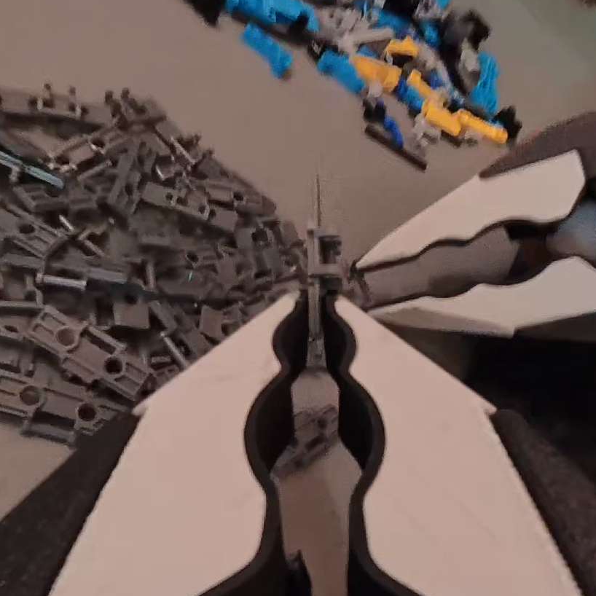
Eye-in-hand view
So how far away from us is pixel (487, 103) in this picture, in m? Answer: 0.48
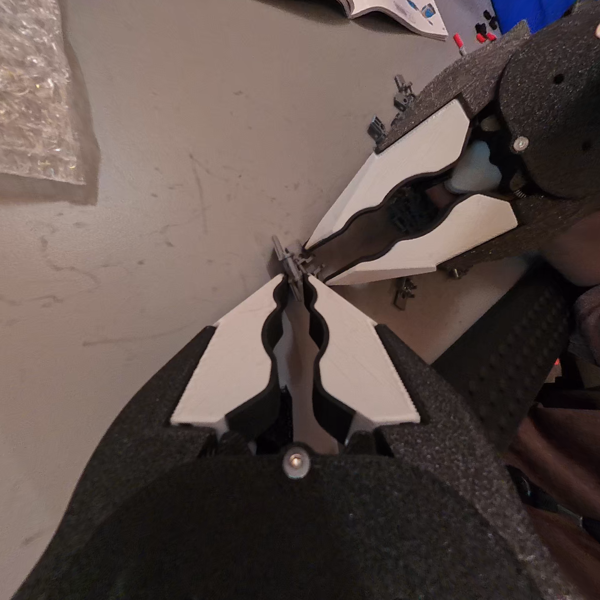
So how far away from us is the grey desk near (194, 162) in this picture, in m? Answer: 0.14
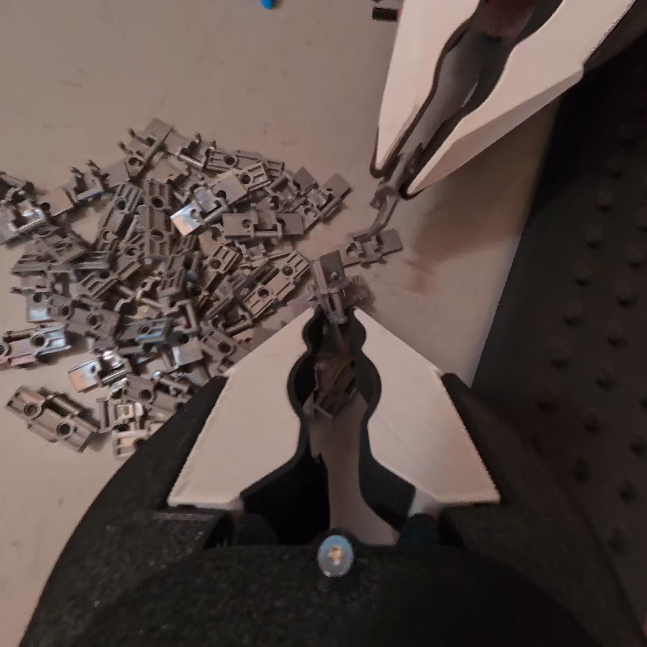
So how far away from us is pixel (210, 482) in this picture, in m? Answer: 0.07
